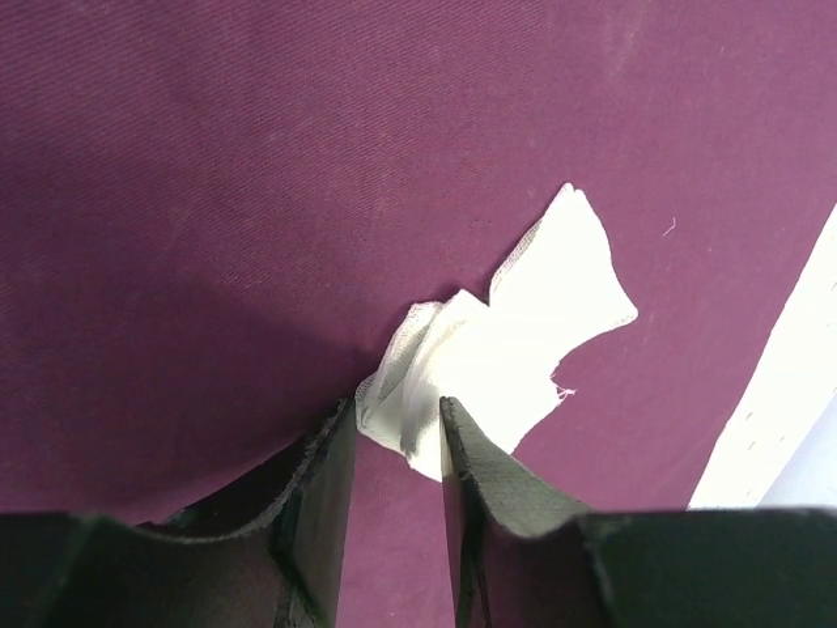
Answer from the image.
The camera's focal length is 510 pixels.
**Question:** How far off are the gripper fingertips from the maroon cloth located at (x=239, y=179)? Reply in plain English.
**Answer:** Straight-line range from the fingertips to the maroon cloth located at (x=239, y=179): 77 millimetres.

